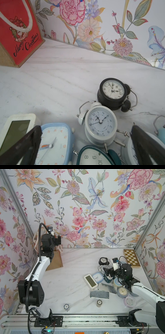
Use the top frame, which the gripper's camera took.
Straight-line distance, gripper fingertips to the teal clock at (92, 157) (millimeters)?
approx. 128 millimeters
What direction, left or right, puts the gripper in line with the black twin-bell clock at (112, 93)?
right
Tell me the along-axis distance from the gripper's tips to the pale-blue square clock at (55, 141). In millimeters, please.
approx. 65 millimeters
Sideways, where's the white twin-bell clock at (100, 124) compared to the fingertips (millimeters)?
right: 33 millimeters
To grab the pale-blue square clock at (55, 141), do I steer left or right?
left
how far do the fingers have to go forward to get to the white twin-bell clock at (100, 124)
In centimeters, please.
approx. 9.0 centimeters
